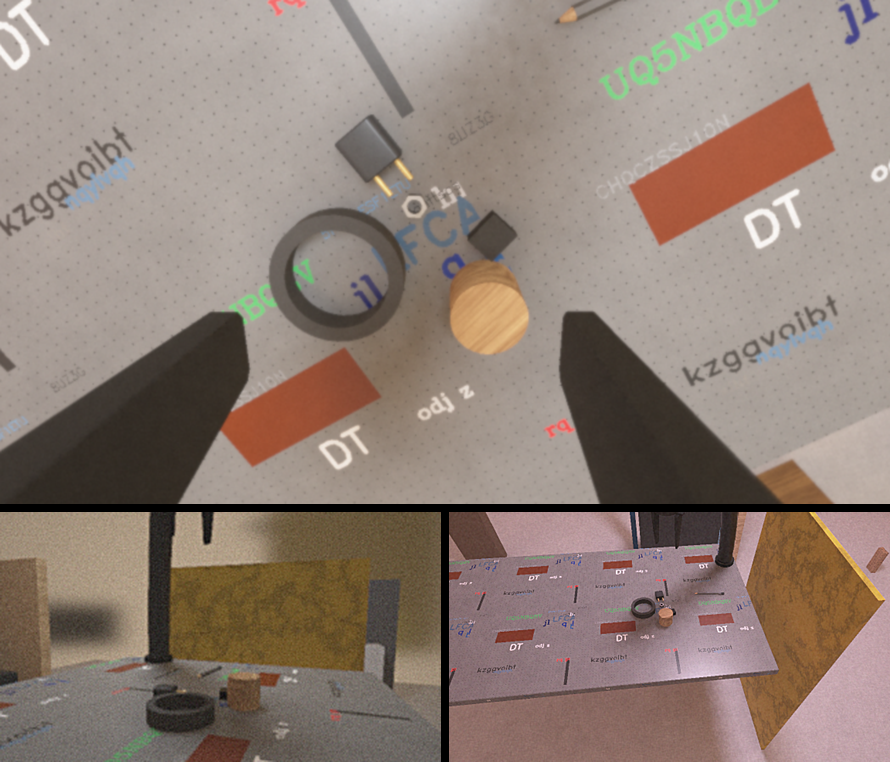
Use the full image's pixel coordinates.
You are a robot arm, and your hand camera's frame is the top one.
depth at the block @ (492, 234) - 384 mm
camera depth of the point at (156, 175) - 385 mm
the cylinder @ (487, 307) distance to camera - 363 mm
the nut @ (412, 213) → the cylinder @ (487, 307) length - 88 mm
